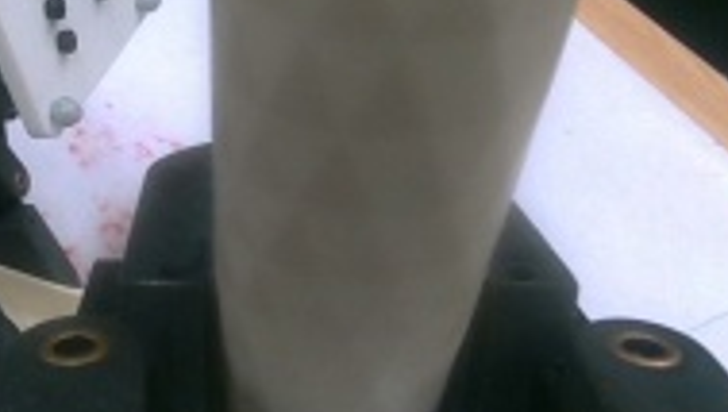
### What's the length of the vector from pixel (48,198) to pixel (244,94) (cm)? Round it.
Pixel (244,94) lies at a distance from pixel (48,198) of about 25 cm.

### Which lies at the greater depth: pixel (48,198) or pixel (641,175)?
As for pixel (48,198) and pixel (641,175), the farther away is pixel (641,175).

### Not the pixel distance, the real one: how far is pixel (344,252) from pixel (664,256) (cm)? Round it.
As the crow flies, pixel (344,252) to pixel (664,256) is 33 cm.

